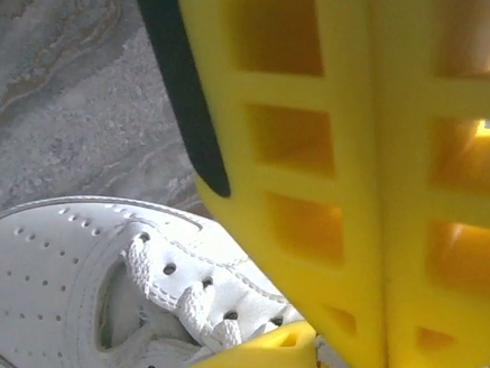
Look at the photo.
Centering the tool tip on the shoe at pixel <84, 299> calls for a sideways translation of 72 mm to the left.
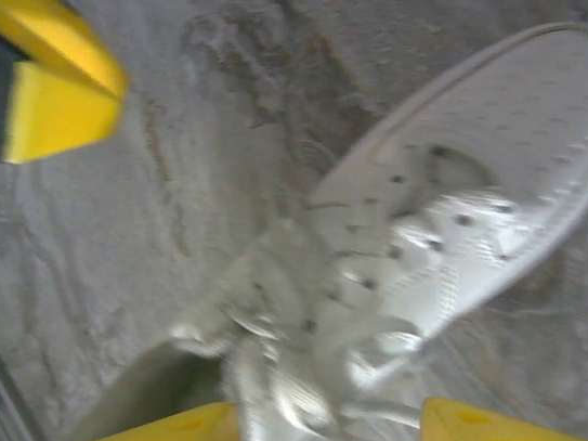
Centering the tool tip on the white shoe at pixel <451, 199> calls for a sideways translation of 41 mm to the right.
